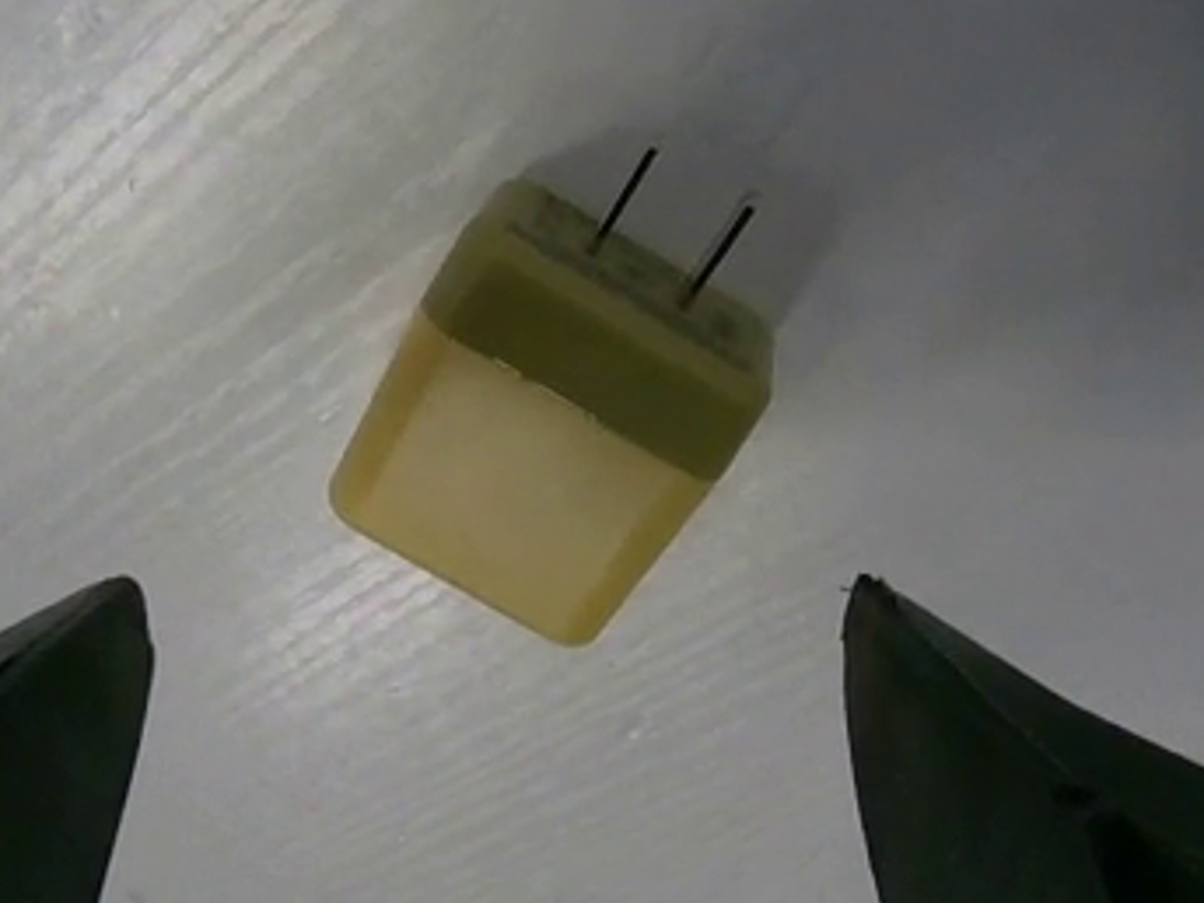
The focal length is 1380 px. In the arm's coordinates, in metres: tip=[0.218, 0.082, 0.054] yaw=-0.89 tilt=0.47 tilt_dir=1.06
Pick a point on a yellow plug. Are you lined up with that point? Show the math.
Yellow plug: pixel (568, 397)
Going straight down, the gripper lands at: (531, 526)
Offset right in the image ≈ 0.005 m
Offset up in the image ≈ 0.018 m
Image right, in the arm's axes = (cos(yaw), sin(yaw)) = (cos(-0.89), sin(-0.89)) = (0.629, -0.777)
Image up, in the arm's axes = (-sin(yaw), cos(yaw)) = (0.777, 0.629)
Move = offset right · image right + offset up · image up = 0.005 · (0.629, -0.777) + 0.018 · (0.777, 0.629) = (0.017, 0.007) m
Target = tip + move = (0.218, 0.082) + (0.017, 0.007) = (0.235, 0.089) m
Length of the move = √(0.017² + 0.007²) = 0.018 m
Lined up (within 0.02 m)? 0.018 < 0.02, so yes
